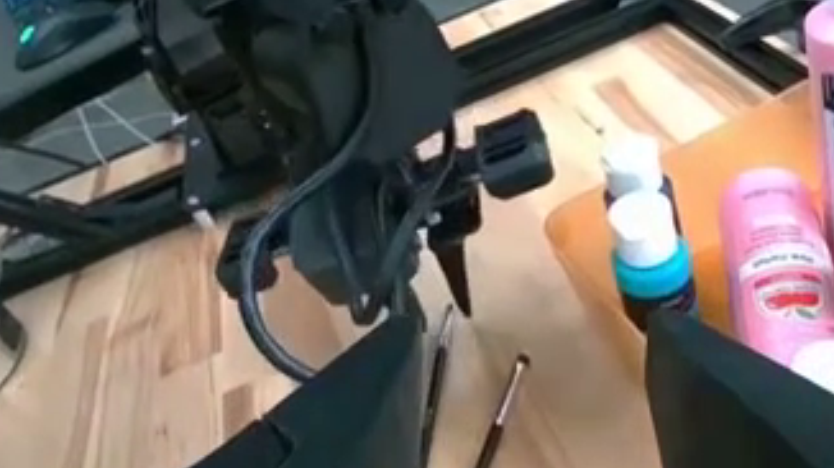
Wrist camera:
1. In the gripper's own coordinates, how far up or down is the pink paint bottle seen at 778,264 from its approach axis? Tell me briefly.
Go 4.1 inches down.
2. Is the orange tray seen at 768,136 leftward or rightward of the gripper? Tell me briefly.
right
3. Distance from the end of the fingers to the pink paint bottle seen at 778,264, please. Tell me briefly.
Looks like 11.5 inches.
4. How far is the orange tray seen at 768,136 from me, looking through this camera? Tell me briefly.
About 17.5 inches from the camera.
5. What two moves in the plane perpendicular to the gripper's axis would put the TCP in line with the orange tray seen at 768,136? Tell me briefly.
Move the gripper 5.9 inches right and 2.8 inches down.
